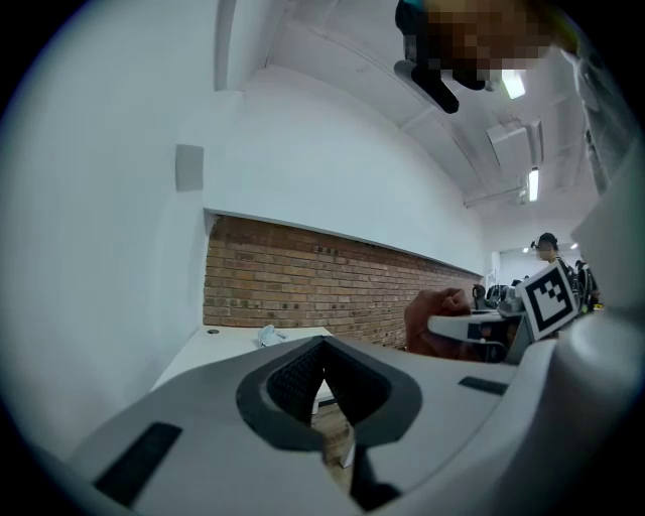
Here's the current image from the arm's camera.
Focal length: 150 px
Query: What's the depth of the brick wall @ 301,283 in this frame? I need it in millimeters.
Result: 1060 mm.
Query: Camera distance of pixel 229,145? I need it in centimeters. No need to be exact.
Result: 77 cm.
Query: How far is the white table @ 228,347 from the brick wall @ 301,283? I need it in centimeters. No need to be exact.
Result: 60 cm.
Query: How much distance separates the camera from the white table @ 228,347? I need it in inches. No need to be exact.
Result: 24 in.
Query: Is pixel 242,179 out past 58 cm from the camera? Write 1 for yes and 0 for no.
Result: 1
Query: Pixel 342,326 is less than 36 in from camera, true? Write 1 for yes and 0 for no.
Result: 0
